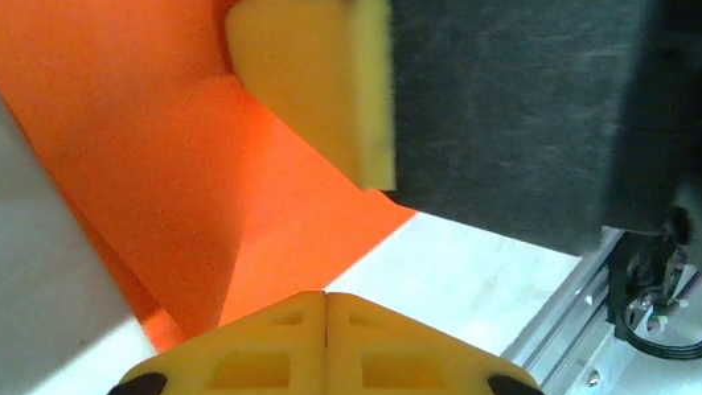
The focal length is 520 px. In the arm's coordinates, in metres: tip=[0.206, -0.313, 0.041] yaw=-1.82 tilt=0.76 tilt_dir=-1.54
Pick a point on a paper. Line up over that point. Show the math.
Paper: at (146, 46)
Going straight down, the gripper lands at: (244, 264)
Gap right in the picture: about -0.018 m
Gap up in the picture: about 0.048 m
Picture right, in the arm's axes = (cos(yaw), sin(yaw)) = (cos(-1.82), sin(-1.82)) = (-0.247, -0.969)
Picture up, in the arm's axes = (-sin(yaw), cos(yaw)) = (0.969, -0.247)
Move = gap right * picture right + gap up * picture up = -0.018 * (-0.247, -0.969) + 0.048 * (0.969, -0.247) = (0.051, 0.006) m
Goal = tip + move = (0.206, -0.313) + (0.051, 0.006) = (0.257, -0.307) m
Distance to move = sqrt(0.051^2 + 0.006^2) = 0.051 m
Lined up already (within 0.02 m)? 0.051 >= 0.02, so no
